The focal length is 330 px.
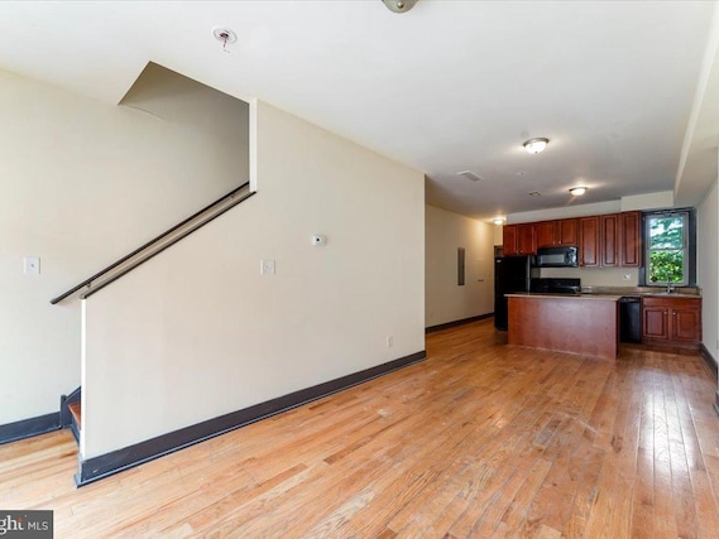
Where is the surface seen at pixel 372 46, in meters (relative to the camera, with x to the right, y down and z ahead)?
(0.09, -1.46, 2.13)

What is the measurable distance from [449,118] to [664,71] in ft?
5.09

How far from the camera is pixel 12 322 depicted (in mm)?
2556

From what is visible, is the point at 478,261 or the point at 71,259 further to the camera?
the point at 478,261

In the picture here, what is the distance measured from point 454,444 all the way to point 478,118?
9.25ft

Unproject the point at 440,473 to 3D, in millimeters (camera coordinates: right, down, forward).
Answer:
(501, 1257, 1993)

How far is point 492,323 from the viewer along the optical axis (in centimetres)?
783

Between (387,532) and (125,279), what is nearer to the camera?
(387,532)

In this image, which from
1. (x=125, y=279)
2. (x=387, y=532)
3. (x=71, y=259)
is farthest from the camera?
(x=71, y=259)

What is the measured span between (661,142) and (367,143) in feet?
10.6

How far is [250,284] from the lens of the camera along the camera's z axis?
9.26 ft

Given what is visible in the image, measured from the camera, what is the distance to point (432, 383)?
364 centimetres

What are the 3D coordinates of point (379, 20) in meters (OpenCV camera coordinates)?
(0.12, -1.45, 1.91)

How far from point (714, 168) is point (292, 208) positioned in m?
4.73

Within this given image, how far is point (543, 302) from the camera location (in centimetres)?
518

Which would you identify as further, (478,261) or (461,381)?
(478,261)

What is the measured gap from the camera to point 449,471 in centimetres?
201

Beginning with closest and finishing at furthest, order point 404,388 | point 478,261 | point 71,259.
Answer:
1. point 71,259
2. point 404,388
3. point 478,261

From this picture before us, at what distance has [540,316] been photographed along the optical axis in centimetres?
524

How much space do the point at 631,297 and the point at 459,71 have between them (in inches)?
216

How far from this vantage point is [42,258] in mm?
2680

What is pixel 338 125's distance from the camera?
10.9ft

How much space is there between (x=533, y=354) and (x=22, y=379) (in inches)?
224
